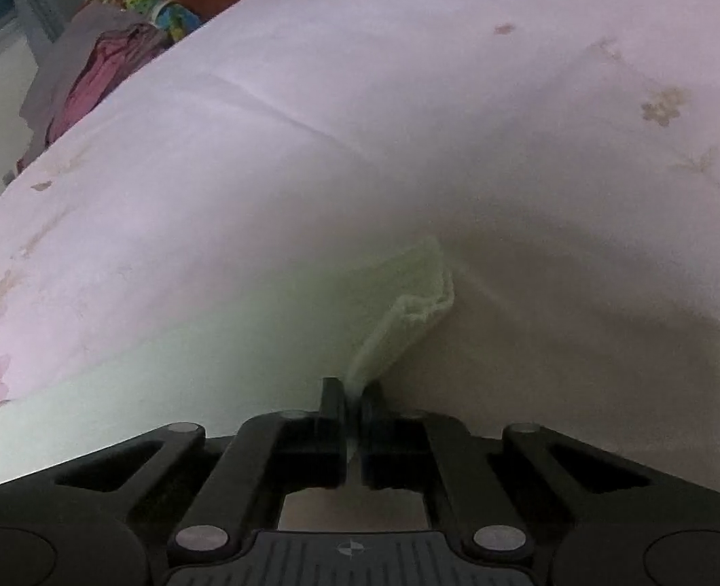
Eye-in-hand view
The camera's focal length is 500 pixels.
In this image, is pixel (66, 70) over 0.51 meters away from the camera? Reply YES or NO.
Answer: YES
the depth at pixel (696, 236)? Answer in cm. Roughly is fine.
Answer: about 16 centimeters
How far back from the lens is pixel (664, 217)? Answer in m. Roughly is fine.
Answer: about 0.18 meters
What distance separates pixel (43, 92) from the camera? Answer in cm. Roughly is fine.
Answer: about 123 centimeters
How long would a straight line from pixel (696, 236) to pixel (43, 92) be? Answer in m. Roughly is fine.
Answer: about 1.64 meters
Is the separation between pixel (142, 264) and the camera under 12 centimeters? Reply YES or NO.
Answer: NO
